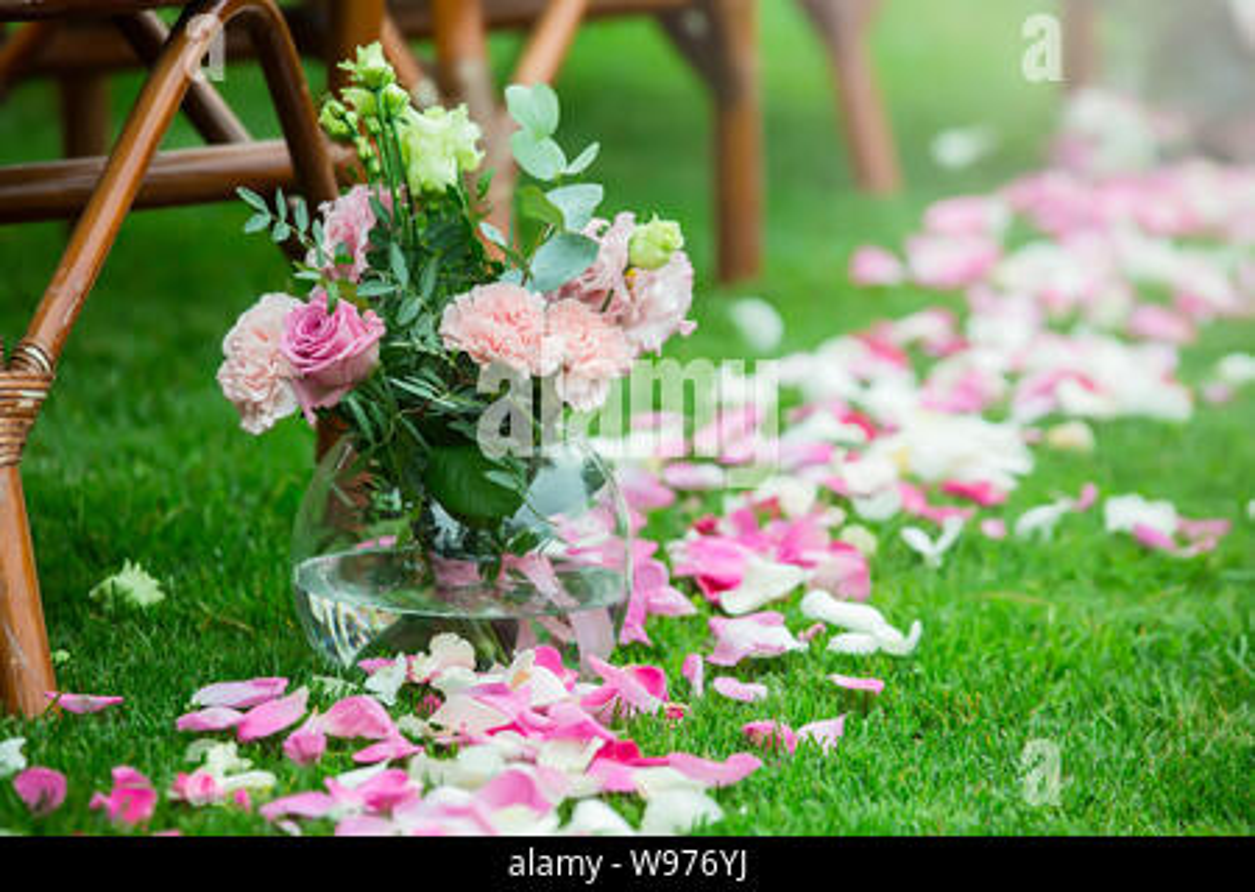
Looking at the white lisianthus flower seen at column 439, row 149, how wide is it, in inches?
2
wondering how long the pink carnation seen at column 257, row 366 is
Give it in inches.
3
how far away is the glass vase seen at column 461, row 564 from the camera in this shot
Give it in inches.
47
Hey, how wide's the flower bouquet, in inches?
9
